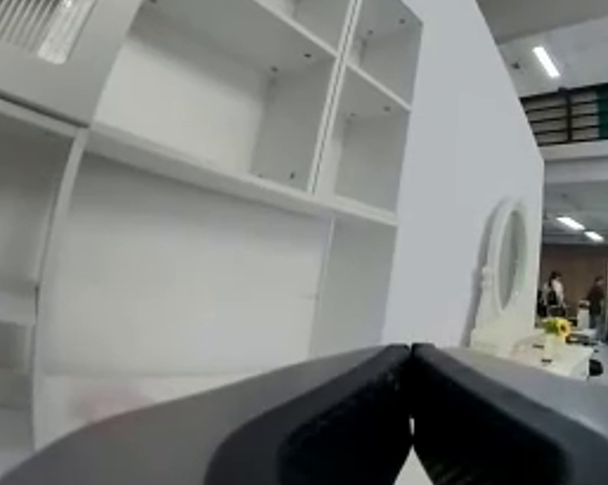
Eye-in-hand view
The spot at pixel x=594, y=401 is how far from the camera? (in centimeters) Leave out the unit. 6.4
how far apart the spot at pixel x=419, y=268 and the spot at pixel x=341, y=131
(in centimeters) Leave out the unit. 60.3
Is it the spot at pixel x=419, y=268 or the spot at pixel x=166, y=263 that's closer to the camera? spot at pixel x=166, y=263
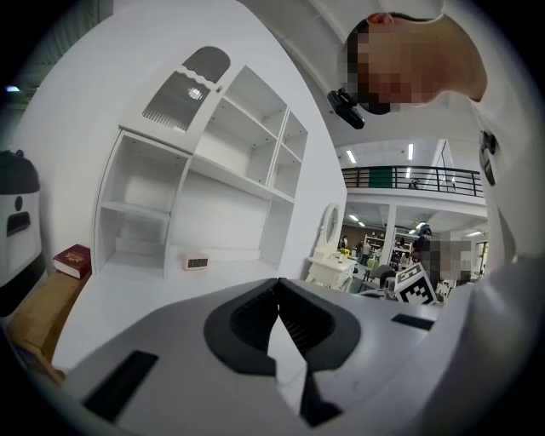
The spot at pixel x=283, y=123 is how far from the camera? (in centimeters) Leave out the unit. 72.7
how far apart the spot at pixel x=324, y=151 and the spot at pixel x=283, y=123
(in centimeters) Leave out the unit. 114.1
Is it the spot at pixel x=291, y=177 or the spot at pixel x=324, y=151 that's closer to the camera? spot at pixel x=291, y=177
